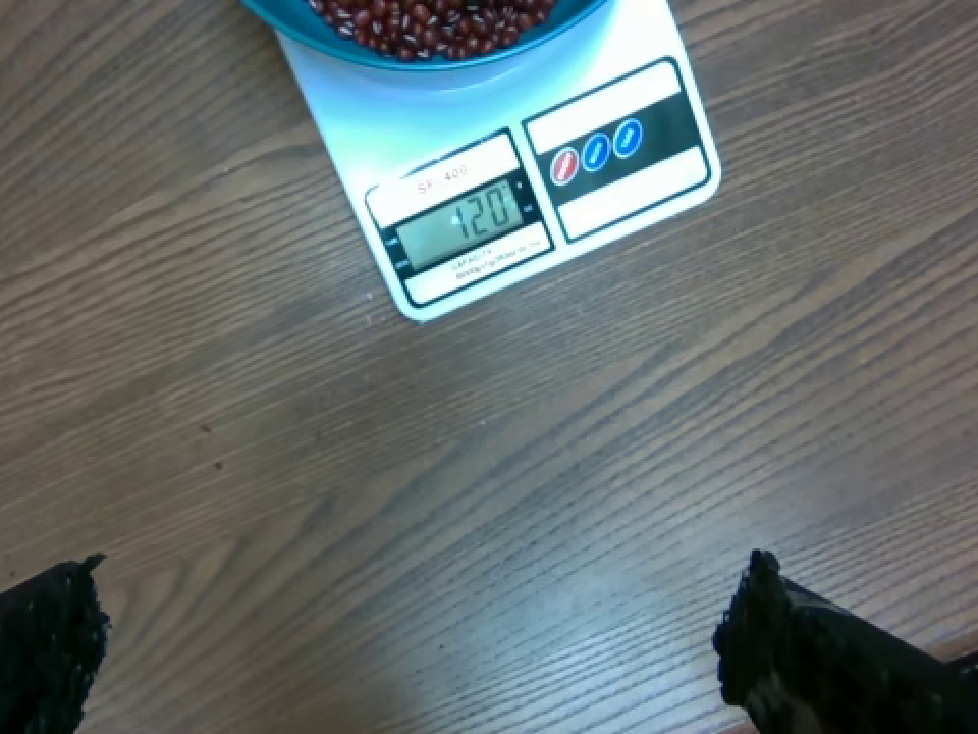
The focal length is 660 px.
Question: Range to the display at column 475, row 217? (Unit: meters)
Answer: 0.289 m

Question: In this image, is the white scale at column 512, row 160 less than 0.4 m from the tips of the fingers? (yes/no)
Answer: yes

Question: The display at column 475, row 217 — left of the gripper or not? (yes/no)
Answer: no

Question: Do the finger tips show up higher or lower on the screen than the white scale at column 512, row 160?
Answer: lower

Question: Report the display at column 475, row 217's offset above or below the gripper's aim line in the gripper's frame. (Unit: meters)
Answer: up by 0.004 m

